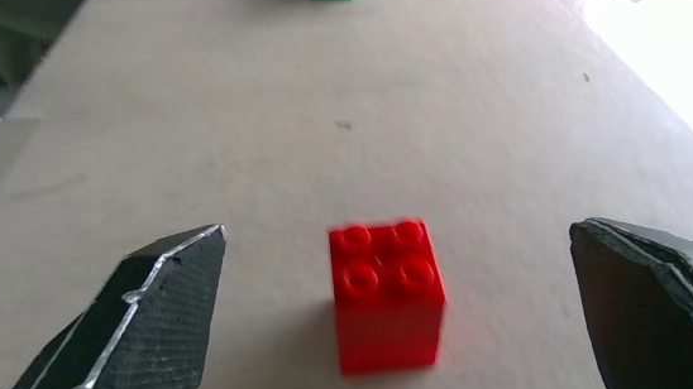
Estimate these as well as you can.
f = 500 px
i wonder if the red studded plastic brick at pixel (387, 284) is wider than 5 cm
No
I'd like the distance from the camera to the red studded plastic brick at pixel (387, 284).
13.7 cm
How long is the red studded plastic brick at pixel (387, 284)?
4.5 cm
